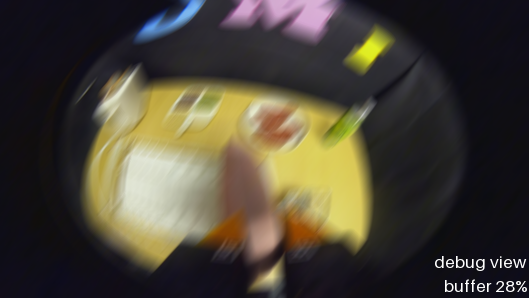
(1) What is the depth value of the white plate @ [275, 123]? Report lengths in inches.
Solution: 16.5in
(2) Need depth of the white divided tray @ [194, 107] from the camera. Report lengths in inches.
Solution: 14.9in
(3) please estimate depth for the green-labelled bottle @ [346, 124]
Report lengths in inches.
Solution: 13.8in
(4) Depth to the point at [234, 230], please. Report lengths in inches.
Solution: 3.4in
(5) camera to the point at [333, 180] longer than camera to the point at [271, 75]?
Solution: no
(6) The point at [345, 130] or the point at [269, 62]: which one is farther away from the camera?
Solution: the point at [269, 62]
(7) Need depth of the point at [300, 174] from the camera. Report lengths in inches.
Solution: 14.4in
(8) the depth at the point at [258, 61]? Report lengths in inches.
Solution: 16.2in
